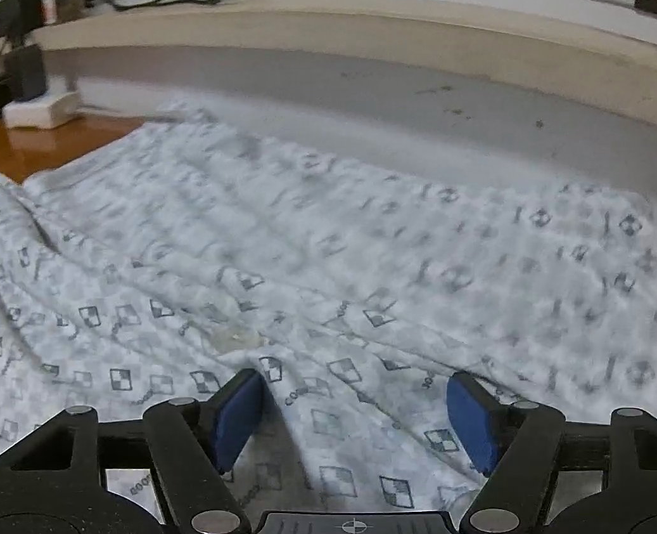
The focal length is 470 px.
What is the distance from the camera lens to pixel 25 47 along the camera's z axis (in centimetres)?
44.6

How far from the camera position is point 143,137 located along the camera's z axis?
1.187 feet

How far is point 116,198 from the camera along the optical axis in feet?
0.924

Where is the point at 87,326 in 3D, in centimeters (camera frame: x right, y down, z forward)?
(-10.4, 2.5, 18.6)

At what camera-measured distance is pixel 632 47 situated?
195mm

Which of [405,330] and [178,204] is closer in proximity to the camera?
[405,330]

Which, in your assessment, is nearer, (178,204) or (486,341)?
(486,341)

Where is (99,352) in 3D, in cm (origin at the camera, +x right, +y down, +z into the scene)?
(-9.2, 3.4, 17.4)

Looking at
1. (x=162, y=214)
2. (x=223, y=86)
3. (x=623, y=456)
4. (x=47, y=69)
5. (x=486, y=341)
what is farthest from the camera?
(x=47, y=69)

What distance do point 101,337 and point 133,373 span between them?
0.093 feet

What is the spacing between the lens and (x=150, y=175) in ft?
0.984

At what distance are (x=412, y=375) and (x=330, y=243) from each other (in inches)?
3.08

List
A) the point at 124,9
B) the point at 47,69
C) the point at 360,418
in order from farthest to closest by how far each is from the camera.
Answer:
the point at 47,69 → the point at 124,9 → the point at 360,418

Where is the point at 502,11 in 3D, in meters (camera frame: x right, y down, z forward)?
(0.109, -0.166, 0.263)

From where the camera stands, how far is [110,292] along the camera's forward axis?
20.5 cm

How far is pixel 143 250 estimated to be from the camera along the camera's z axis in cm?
23.0

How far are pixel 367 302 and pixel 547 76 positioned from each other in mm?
128

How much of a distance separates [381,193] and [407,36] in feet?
0.277

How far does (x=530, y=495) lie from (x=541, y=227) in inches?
7.14

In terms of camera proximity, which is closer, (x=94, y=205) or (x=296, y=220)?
(x=296, y=220)

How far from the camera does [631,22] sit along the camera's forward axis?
237mm

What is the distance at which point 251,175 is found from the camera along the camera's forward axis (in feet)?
0.894

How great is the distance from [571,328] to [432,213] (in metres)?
0.096
